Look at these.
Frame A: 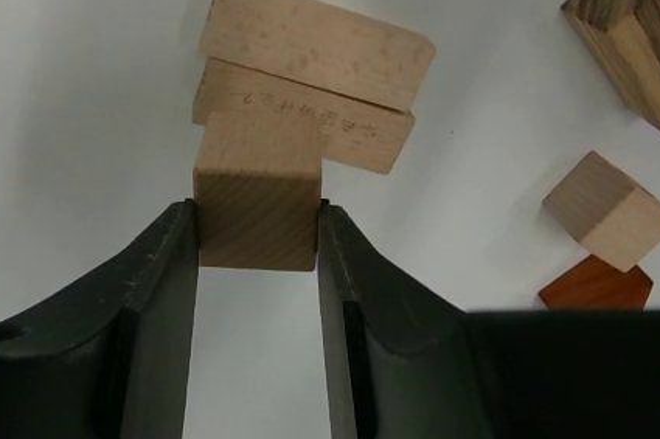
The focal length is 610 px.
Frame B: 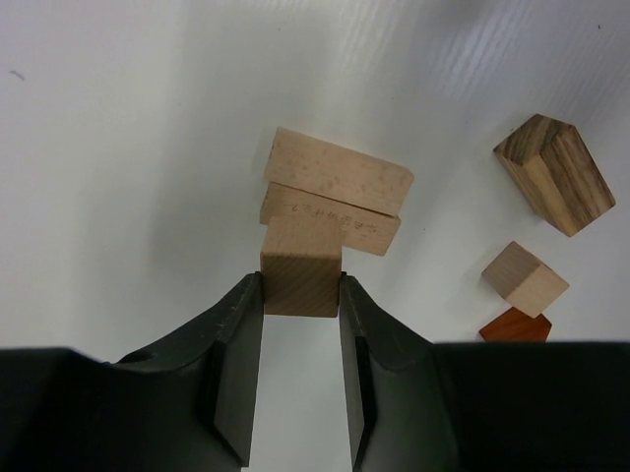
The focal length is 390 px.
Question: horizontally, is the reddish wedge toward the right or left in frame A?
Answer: Right.

